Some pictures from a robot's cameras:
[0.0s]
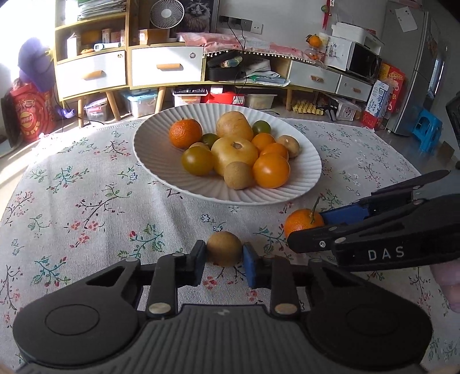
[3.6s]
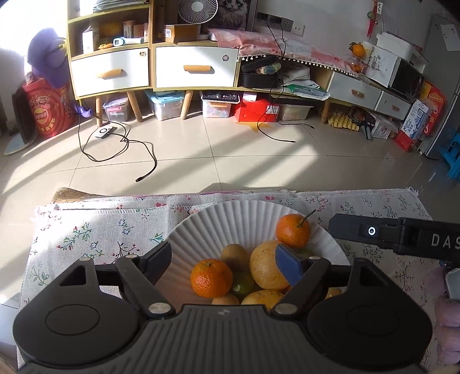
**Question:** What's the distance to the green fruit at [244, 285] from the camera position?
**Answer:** 0.184 meters

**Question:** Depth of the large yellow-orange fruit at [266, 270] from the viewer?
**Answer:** 0.179 meters

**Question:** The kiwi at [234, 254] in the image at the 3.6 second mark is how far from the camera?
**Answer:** 0.197 meters

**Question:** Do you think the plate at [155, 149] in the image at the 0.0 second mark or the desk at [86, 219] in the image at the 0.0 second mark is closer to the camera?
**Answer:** the desk

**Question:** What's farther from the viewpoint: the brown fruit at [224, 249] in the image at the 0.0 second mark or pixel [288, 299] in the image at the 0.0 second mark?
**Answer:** the brown fruit at [224, 249] in the image at the 0.0 second mark

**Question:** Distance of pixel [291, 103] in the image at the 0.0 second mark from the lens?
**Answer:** 1.319 meters

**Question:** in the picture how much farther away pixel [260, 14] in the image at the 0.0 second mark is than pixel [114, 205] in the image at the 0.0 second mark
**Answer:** 0.819 meters

